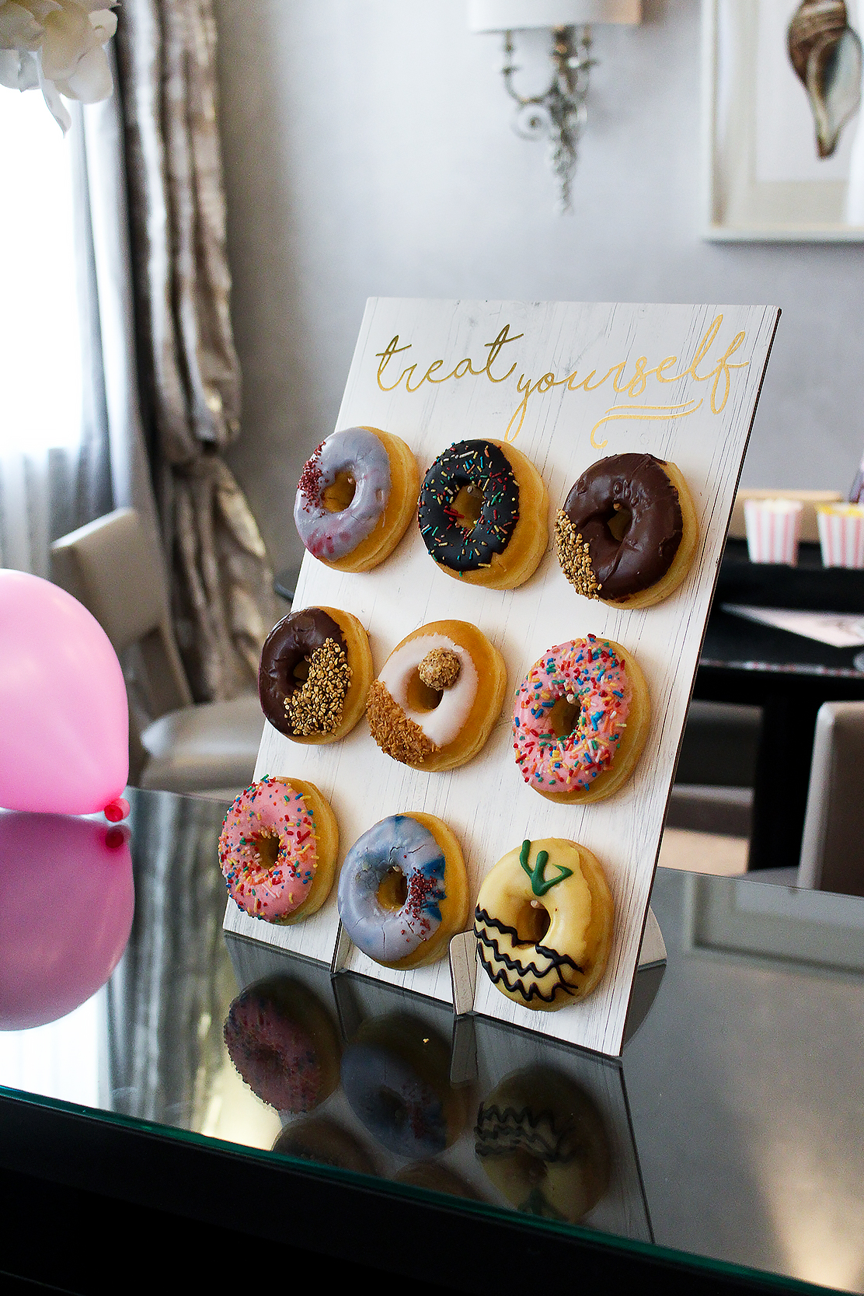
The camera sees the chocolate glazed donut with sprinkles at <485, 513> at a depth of 96.9 cm.
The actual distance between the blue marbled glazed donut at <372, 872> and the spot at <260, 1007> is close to 9.6 cm.
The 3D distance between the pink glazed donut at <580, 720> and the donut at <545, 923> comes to 11.5 cm.
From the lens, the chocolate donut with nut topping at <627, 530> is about 93.3 cm away.
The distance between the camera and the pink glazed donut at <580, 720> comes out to 91.7 cm.
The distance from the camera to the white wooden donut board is 98.5 cm.
